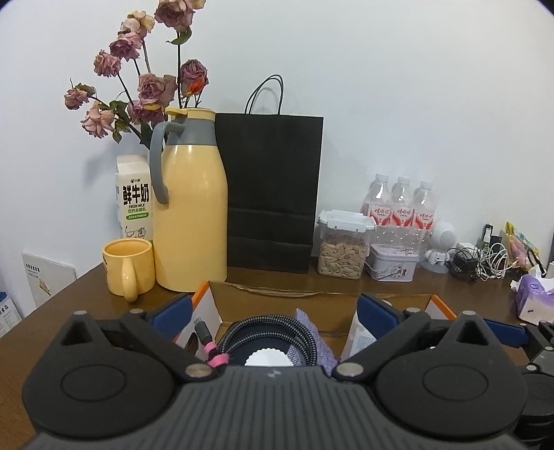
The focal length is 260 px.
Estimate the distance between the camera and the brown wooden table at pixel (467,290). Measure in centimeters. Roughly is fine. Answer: approx. 47 cm
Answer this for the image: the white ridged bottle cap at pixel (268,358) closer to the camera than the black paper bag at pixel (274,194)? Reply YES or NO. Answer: YES
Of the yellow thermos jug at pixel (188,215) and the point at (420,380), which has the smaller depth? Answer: the point at (420,380)
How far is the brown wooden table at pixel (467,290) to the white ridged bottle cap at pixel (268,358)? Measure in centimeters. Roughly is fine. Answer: approx. 54 cm
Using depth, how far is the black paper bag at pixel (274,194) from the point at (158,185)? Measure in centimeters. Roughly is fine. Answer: approx. 24 cm
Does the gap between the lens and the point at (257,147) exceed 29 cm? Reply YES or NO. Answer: YES
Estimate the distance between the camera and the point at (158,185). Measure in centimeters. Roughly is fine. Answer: approx. 35 cm
